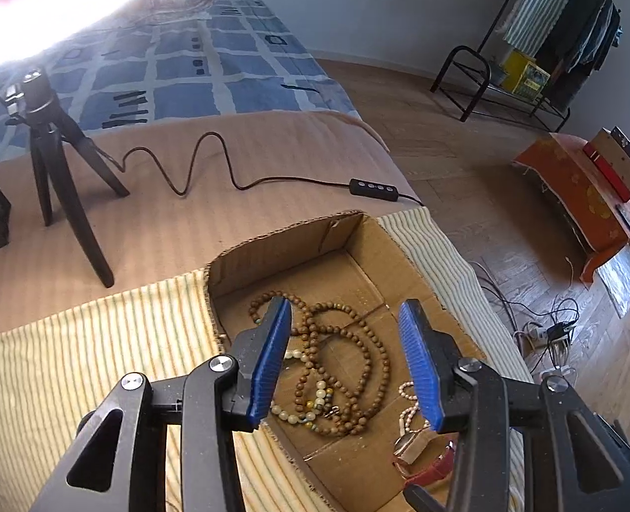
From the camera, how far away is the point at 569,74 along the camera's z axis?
1333 millimetres

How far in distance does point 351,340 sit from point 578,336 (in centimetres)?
110.6

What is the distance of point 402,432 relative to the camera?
0.236 m

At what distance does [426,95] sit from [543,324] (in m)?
1.393

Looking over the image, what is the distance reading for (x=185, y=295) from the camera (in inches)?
10.49

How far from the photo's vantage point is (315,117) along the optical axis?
1.574 feet

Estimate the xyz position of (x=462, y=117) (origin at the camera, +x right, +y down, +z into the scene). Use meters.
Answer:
(0.818, -0.771, 1.450)

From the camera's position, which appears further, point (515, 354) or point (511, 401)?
point (515, 354)

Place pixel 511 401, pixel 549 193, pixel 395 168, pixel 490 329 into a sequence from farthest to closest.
pixel 549 193 > pixel 395 168 > pixel 490 329 > pixel 511 401

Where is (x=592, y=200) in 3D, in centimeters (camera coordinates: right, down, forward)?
(125.7, -22.2, 95.4)

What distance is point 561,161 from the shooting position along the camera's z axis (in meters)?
1.060

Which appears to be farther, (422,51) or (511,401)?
(422,51)

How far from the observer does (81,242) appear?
222mm

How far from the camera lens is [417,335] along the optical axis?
0.307ft

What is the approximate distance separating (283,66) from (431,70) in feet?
5.298

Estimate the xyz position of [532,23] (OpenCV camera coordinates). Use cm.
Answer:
(123.8, -132.8, 103.8)

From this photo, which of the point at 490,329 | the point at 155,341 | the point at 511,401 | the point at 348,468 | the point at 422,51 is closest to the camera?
the point at 511,401

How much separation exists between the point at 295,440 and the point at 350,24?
5.796 ft

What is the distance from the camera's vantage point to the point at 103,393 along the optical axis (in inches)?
7.70

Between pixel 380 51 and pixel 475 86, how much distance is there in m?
0.885

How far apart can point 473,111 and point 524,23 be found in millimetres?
686

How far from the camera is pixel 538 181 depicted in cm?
122.0
